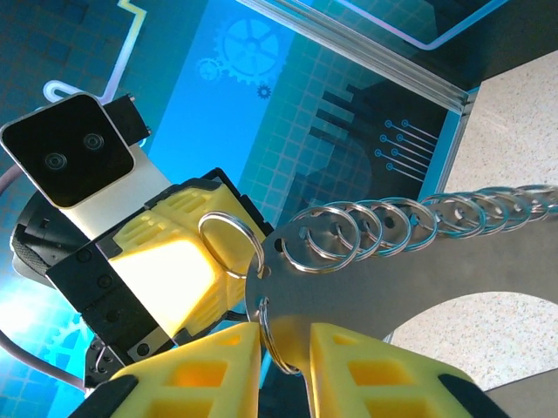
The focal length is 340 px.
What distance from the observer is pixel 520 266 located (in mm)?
127

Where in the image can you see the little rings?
[407,228]

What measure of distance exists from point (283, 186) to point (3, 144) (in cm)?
62.3

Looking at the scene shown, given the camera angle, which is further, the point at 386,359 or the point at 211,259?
the point at 211,259

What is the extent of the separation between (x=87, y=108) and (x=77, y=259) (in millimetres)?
70

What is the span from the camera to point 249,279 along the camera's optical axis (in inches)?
3.97

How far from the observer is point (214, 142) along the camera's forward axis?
71.3 cm

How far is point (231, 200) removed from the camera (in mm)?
128

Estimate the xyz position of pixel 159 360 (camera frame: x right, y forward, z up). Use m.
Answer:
(-0.025, 0.069, -0.030)

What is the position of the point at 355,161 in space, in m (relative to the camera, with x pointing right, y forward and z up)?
(0.172, 0.785, 0.117)

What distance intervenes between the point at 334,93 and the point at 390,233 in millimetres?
718

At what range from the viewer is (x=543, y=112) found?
0.558m

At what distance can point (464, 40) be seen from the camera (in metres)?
0.641

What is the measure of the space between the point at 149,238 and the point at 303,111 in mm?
680

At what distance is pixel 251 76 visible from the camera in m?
0.724

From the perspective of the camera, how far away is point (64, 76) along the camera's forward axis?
64.1cm

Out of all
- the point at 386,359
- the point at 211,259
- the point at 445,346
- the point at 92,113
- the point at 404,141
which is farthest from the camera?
the point at 404,141

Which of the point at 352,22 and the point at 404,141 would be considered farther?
the point at 404,141

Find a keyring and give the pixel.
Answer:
(353, 252)
